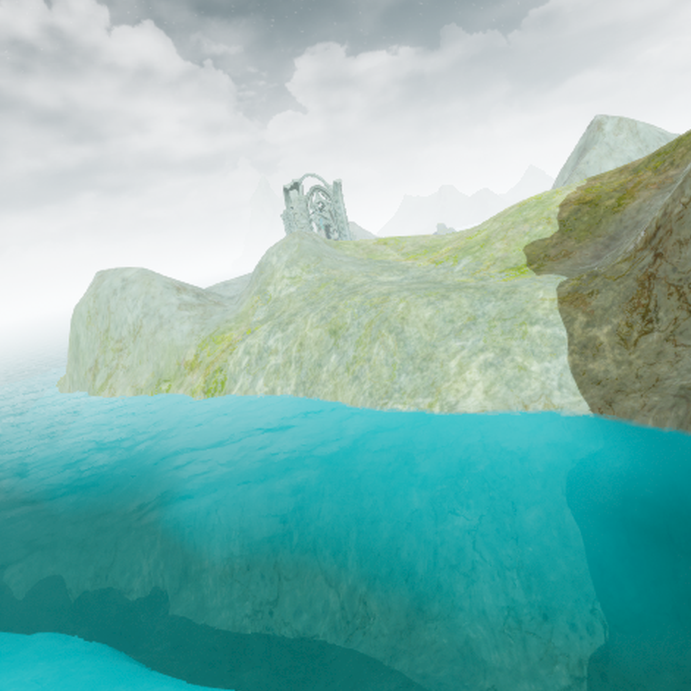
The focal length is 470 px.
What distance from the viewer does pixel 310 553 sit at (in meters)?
17.2

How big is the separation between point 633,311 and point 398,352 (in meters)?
8.75

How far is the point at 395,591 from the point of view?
48.2ft

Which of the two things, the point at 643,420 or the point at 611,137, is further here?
the point at 611,137

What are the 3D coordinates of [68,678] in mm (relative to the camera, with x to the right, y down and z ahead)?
(-5852, 7033, 9666)

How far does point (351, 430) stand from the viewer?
63.3 ft

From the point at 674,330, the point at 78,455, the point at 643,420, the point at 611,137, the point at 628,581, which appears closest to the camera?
the point at 628,581

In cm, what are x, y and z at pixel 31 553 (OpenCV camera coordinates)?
(-1671, 1111, 2447)

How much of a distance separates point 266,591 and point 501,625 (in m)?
8.95

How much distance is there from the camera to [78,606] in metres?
22.4

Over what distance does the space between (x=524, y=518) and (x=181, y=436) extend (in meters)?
18.9

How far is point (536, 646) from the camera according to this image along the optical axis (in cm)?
1221

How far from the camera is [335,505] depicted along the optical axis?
56.6 feet

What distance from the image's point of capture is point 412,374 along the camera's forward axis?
19.3 m

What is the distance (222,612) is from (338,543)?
5398 mm

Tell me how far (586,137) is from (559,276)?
176ft

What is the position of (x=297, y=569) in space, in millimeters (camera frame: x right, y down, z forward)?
(-1827, 8434, 17410)

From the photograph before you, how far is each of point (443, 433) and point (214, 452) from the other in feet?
41.0

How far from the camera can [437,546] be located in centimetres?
1436

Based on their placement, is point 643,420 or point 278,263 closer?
point 643,420

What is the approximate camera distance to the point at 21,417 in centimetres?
4236

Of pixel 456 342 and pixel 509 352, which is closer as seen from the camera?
pixel 509 352

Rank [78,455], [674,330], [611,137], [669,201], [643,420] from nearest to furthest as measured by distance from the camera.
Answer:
[643,420] → [674,330] → [669,201] → [78,455] → [611,137]
